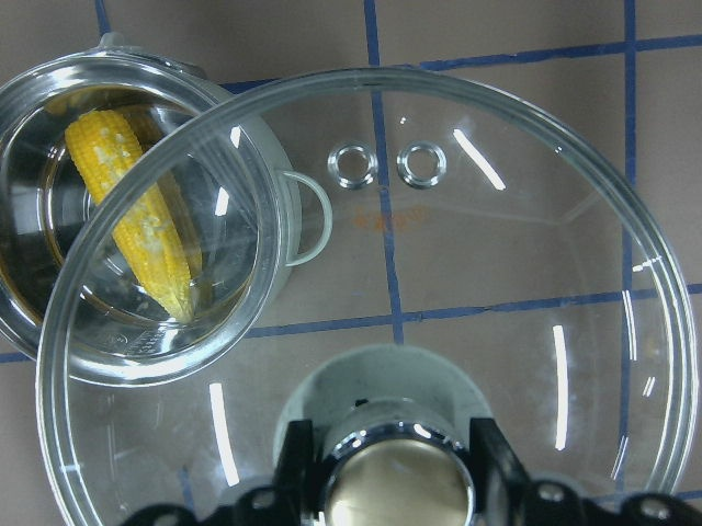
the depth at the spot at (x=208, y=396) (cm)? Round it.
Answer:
53 centimeters
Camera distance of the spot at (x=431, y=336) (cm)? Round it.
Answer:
52 centimeters
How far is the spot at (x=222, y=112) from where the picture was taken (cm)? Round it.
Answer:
17 centimeters
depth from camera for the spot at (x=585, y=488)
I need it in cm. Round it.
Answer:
55 centimeters
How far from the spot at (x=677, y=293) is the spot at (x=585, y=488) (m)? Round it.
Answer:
0.45 meters
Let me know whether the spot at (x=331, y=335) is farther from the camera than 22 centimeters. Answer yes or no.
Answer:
yes
